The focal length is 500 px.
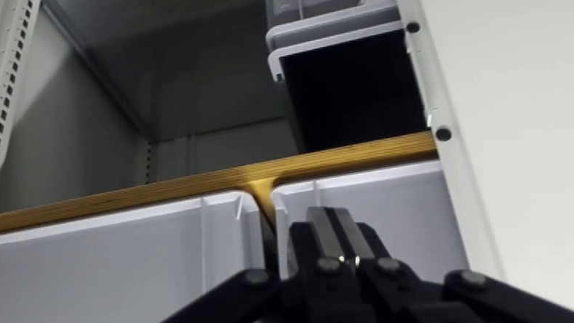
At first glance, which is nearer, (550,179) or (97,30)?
(550,179)

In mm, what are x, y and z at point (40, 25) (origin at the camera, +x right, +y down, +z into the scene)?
(-484, -268, 946)

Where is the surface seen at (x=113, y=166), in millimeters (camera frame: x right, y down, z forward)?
(-420, 11, 1171)

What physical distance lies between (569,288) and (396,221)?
15.2cm

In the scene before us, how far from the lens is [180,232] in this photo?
0.548 metres

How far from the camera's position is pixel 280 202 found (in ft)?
1.794

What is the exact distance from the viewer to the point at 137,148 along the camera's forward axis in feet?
4.430

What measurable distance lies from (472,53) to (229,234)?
32.2cm

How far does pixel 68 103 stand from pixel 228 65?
381mm

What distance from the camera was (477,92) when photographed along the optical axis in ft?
1.764

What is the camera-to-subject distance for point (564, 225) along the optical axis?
0.461 meters

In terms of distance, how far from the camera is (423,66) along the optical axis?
22.52 inches

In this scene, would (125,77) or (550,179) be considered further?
(125,77)

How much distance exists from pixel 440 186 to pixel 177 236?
0.282 metres

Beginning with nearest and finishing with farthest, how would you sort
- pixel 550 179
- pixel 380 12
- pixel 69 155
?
pixel 550 179, pixel 380 12, pixel 69 155

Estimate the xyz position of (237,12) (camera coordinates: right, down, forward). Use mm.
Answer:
(-106, -313, 1062)

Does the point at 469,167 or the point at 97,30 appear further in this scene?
the point at 97,30

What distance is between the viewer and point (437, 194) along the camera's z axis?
524 millimetres

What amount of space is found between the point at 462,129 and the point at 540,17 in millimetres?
154

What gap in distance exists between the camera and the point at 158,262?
534 mm

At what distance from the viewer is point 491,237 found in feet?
1.528

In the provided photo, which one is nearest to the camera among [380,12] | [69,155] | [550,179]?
[550,179]

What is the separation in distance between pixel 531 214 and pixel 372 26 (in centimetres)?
31.4
